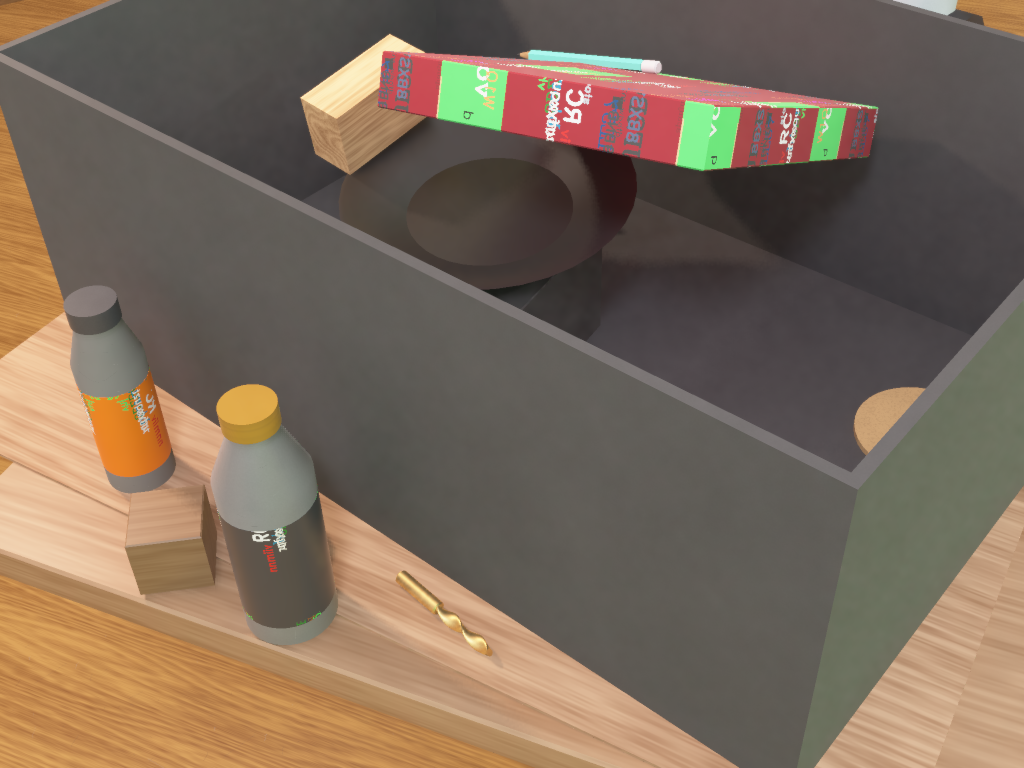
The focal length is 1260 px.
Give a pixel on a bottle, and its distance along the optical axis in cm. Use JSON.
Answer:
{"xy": [118, 392], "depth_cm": 74.3}

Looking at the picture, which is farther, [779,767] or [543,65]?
[543,65]

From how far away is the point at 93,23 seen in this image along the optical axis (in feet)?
2.703

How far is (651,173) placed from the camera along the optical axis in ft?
3.310

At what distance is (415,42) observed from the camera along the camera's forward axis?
1.071m

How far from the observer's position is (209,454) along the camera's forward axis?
2.697 ft

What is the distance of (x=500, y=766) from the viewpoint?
1413 mm

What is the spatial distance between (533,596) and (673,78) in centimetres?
37.5

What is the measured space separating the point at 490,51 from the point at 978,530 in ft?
1.867

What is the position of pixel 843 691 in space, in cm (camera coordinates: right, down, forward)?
(16.2, 15.0, 61.6)

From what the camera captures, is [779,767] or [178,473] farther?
[178,473]

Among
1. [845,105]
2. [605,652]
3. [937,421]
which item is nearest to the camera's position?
[937,421]

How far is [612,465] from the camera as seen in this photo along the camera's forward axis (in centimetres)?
57.5

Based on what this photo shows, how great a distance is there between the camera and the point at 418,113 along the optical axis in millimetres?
726

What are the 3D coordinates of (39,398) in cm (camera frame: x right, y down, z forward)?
(-32.5, 1.0, 86.8)

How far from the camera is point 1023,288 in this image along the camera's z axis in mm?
572

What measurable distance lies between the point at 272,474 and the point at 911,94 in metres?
0.485

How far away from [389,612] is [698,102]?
0.329m
